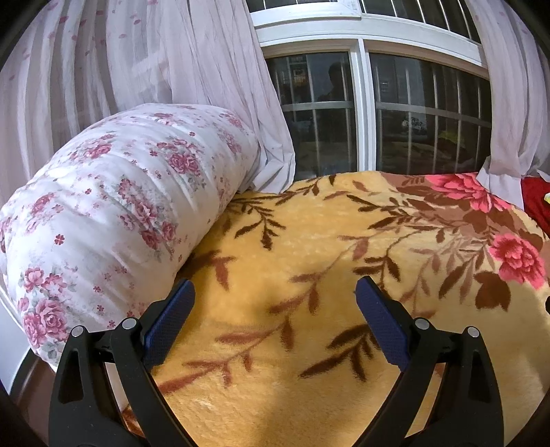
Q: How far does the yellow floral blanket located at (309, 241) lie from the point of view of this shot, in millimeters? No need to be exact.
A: Close to 373 mm.
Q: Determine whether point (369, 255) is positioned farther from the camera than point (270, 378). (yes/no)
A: Yes.
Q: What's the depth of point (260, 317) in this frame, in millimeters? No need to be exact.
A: The depth is 249 mm.
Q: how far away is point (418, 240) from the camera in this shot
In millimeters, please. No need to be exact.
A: I'd say 327 mm.
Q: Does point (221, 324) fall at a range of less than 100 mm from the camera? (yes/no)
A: No.
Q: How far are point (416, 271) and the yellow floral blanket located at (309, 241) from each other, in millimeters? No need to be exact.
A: The distance is about 192 mm.
